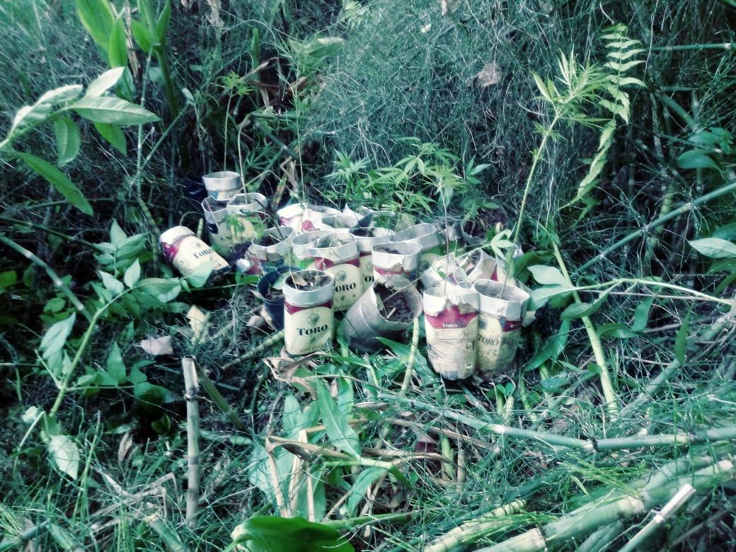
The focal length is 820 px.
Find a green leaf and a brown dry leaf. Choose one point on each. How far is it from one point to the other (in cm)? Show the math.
Green leaf: at (112, 111), depth ≈ 124.8 cm
Brown dry leaf: at (292, 371), depth ≈ 156.3 cm
Gap across the image ≈ 49.8 cm
Depth gap = 156.3 - 124.8 = 31.5 cm
Distance = √(gap across the image² + depth gap²) = √(49.8² + 31.5²) = 58.9 cm
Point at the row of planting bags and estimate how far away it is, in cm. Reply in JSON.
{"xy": [361, 278], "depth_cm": 177.2}
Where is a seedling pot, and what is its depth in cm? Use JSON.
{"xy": [498, 325], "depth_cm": 151.9}
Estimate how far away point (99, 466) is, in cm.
139.5
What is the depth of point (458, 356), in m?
1.526
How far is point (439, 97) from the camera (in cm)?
189.4
